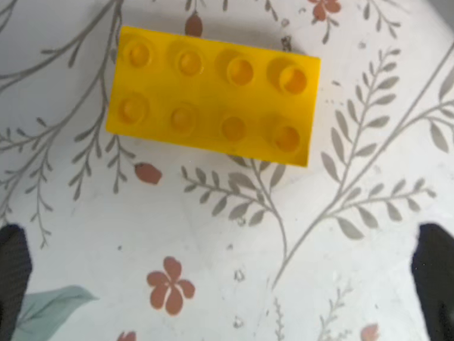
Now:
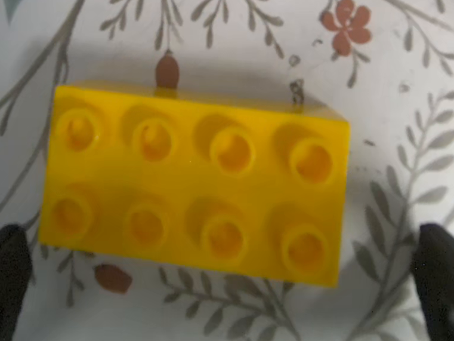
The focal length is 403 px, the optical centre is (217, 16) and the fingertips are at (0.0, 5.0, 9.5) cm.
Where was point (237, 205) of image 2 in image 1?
[243, 107]
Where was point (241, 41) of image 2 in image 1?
[248, 7]
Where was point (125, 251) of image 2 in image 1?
[165, 137]
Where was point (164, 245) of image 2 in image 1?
[193, 132]
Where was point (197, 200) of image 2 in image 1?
[216, 103]
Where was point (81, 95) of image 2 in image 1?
[139, 32]
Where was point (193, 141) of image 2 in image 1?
[215, 65]
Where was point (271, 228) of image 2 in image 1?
[264, 125]
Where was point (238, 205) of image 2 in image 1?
[244, 107]
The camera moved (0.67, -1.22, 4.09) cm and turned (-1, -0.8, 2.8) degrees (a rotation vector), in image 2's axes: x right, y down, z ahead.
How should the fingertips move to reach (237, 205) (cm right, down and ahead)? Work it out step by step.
In image 1: (243, 107)
Lens distortion: small
Corrected for the turn = (243, 107) rotated by (1, 0.8, -2.8) degrees = (253, 98)
Shift in y = 98 - 205 = -107 px
Pixels from centre = 98 - 16 = 82 px
Depth = (focal length · move down - pixels from centre · move ahead) / shift = (403 · (-1.22) - 82 · 4.09) / (-107) = (-491.66 - 335.38) / (-107) = -827.04 / (-107) = 7.7 cm
Right of the camera ≈ 0.4 cm
Down from the camera ≈ 3.4 cm
From the fingertips = (right, down, depth) - fingertips = (0.4, 3.4, 7.7) - (0.0, 5.0, 9.5) = (0.4, -1.6, -1.8) cm
Is that point where the fingertips would close? no
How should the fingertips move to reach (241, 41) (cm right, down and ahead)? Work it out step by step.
In image 1: (248, 7)
Lens distortion: small
Corrected for the turn = (248, 7) rotated by (1, 0.8, -2.8) degrees = (253, -2)
Shift in y = -2 - 41 = -43 px
Pixels from centre = -2 - 16 = -18 px
Depth = (focal length · move down - pixels from centre · move ahead) / shift = (403 · (-1.22) - (-18) · 4.09) / (-43) = (-491.66 - (-73.62)) / (-43) = -418.04 / (-43) = 9.7 cm
Right of the camera = (x - centre x) · depth / focal length = (241 - 217) · 9.7 / 403 = 0.6 cm
Down from the camera = (y - centre y) · depth / focal length = (41 - 16) · 9.7 / 403 = 0.6 cm
From the fingertips = (right, down, depth) - fingertips = (0.6, 0.6, 9.7) - (0.0, 5.0, 9.5) = (0.6, -4.4, 0.2) cm
Is that point where the fingertips would close? no
